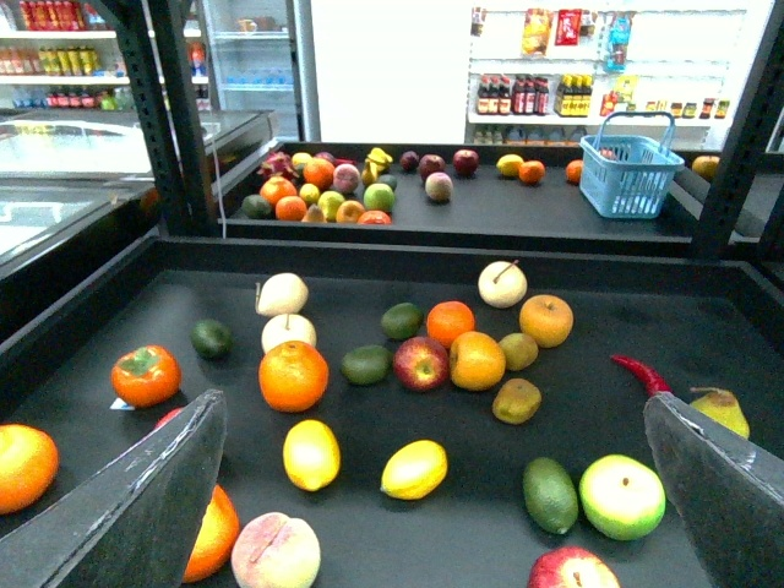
**Question:** Would the right arm have the shorter reach to the red chili at pixel (646,374), if arms stood at the photo's left and right edges?
**Answer:** Yes.

**Question:** To crop the red chili at pixel (646,374) out of this picture while leaving the red apple at pixel (420,361) in, which edge, right or left, should the crop come from?
**Answer:** Right.

**Question:** If the photo were read like a map with north at the top, which of the lemon at pixel (414,471) or the red apple at pixel (420,361) would be further north?
**Answer:** The red apple.

